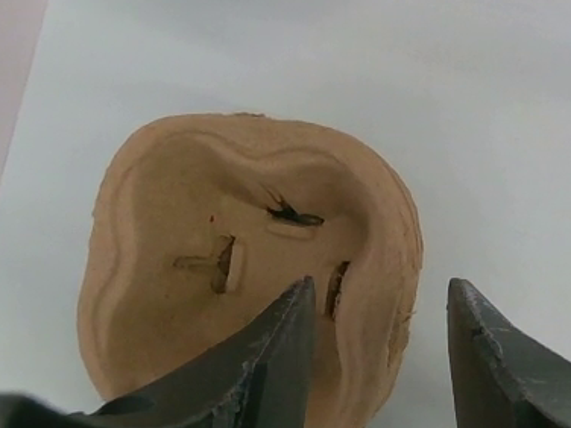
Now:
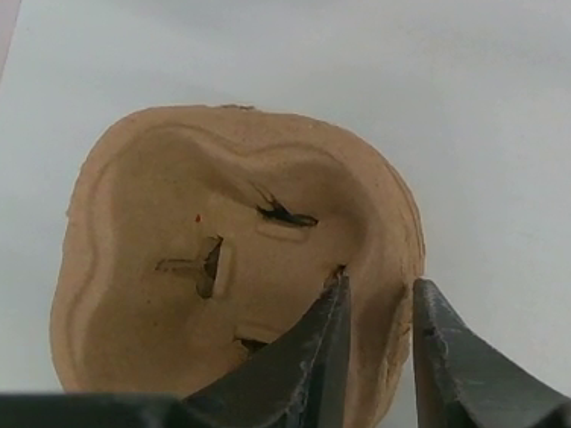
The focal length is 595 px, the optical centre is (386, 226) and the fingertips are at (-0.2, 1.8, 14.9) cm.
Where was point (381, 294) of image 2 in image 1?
[382, 286]
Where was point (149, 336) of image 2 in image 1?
[167, 328]
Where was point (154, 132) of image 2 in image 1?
[172, 139]
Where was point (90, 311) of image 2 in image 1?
[113, 305]
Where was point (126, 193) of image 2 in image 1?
[147, 195]
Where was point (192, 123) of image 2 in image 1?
[207, 130]
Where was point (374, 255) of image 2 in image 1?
[375, 251]
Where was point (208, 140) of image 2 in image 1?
[222, 145]
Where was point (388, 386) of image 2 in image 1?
[389, 370]
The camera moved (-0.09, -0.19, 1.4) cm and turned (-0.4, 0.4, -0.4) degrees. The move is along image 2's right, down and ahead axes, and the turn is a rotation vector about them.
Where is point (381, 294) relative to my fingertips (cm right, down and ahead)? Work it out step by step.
In image 1: (382, 286)
Lens distortion: small
Without the rotation = (382, 286) rotated by (0.4, -0.4, 0.4) degrees = (377, 282)
Parallax in y = 282 - 294 = -12 px
Pixels from centre = 282 - 226 = 56 px
Depth = (focal length * move down - pixels from centre * move ahead) / parallax = (595 * (-0.19) - 56 * 1.4) / (-12) = (-113.05 - 78.4) / (-12) = -191.45 / (-12) = 16.0 cm
Right of the camera = (x - centre x) * depth / focal length = (381 - 386) * 16.0 / 595 = -0.1 cm
Down from the camera = (y - centre y) * depth / focal length = (294 - 226) * 16.0 / 595 = 1.8 cm
Offset = (right, down, depth) - fingertips = (-0.1, 1.8, 16.0) - (-0.2, 1.8, 14.9) = (0.1, 0.0, 1.1) cm
Between the fingers? maybe
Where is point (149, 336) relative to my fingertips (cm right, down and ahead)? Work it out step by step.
In image 1: (167, 328)
Lens distortion: small
Without the rotation = (167, 328) rotated by (0.4, -0.4, 0.4) degrees = (162, 322)
Parallax in y = 322 - 336 = -14 px
Pixels from centre = 322 - 226 = 96 px
Depth = (focal length * move down - pixels from centre * move ahead) / parallax = (595 * (-0.19) - 96 * 1.4) / (-14) = (-113.05 - 134.4) / (-14) = -247.45 / (-14) = 17.7 cm
Right of the camera = (x - centre x) * depth / focal length = (149 - 386) * 17.7 / 595 = -7.1 cm
Down from the camera = (y - centre y) * depth / focal length = (336 - 226) * 17.7 / 595 = 3.3 cm
Offset = (right, down, depth) - fingertips = (-7.1, 3.3, 17.7) - (-0.2, 1.8, 14.9) = (-6.9, 1.5, 2.8) cm
Between the fingers? no
